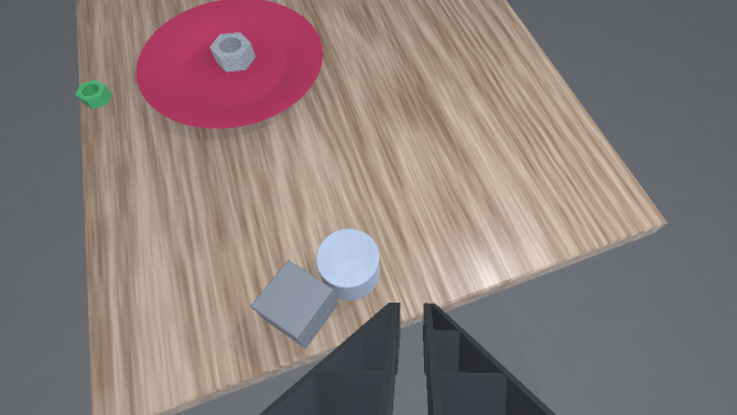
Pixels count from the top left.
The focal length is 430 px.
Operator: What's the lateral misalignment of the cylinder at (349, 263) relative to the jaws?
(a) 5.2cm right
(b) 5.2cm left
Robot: b
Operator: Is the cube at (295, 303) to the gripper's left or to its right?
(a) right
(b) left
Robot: b
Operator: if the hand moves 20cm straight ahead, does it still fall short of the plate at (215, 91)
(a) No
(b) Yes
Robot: b
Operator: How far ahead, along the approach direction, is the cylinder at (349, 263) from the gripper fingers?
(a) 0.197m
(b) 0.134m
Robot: a
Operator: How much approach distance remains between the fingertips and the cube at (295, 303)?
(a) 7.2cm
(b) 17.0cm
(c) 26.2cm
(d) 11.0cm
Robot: b
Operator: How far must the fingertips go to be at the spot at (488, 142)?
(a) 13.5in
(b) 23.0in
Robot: a
